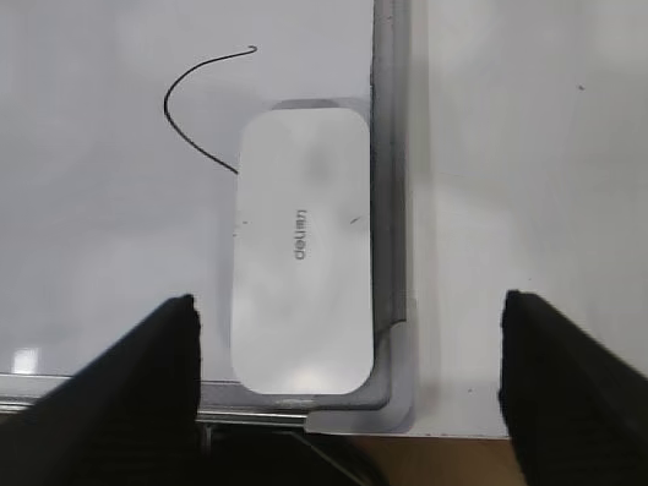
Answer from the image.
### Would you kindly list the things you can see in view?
I can see a white rounded block with a logo, a thin dark curved line or strand, a grey-framed white board, a pale surface beside it, and two dark gripper fingers.

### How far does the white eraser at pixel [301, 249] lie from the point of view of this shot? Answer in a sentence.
From where the picture was taken, the white eraser at pixel [301, 249] is about 26.2 cm away.

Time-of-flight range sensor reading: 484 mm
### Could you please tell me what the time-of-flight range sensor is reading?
It reads 484 mm.

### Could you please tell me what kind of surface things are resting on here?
They are resting on a glossy, whiteboard-like panel with a grey frame.

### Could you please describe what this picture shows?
A white, rounded rectangular object with a small logo, which looks like a whiteboard eraser, rests near the grey-framed corner of a glossy white board, with two dark gripper fingers at the sides of the view.

